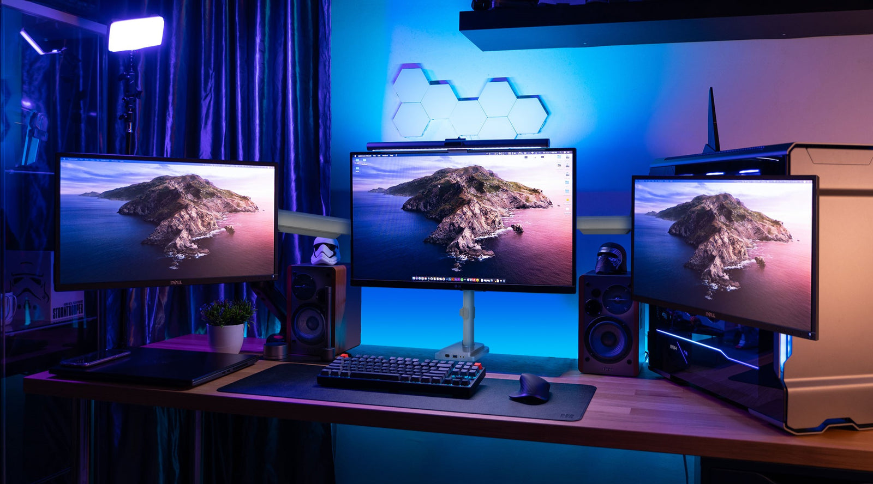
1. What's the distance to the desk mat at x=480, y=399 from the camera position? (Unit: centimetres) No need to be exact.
163
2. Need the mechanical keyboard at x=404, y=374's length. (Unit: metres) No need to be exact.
0.35
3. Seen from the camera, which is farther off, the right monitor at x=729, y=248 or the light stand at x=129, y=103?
light stand
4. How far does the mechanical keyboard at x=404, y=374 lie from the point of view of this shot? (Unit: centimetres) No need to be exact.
171
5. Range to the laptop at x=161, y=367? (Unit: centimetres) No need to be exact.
179
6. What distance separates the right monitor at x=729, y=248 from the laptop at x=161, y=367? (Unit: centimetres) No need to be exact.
125
